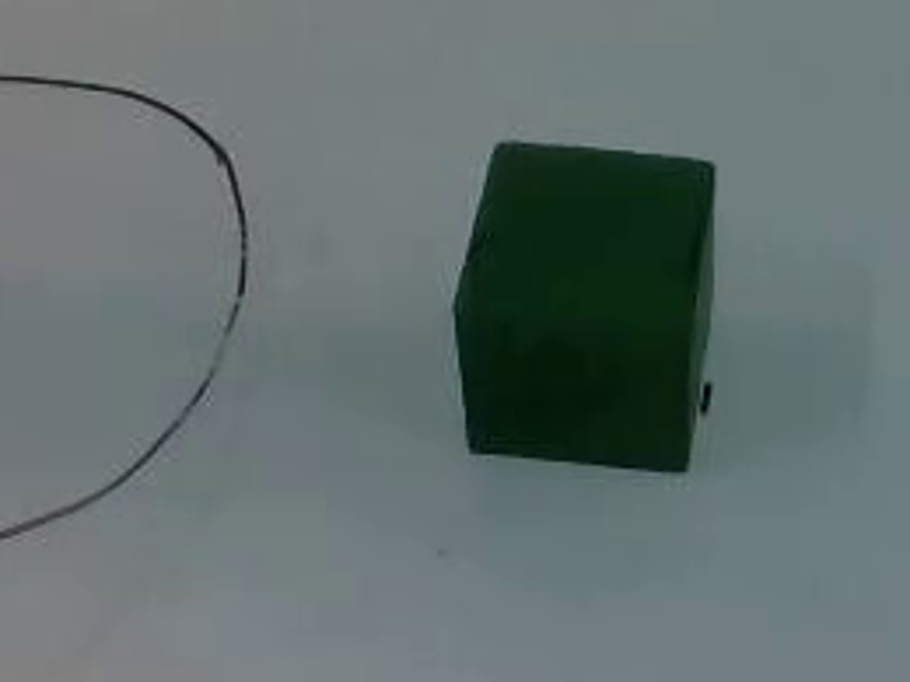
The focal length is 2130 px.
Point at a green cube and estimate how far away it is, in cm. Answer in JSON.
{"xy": [593, 306], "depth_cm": 43.1}
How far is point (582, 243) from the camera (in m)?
0.44
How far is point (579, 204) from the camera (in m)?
0.45
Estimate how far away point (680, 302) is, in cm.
43.2
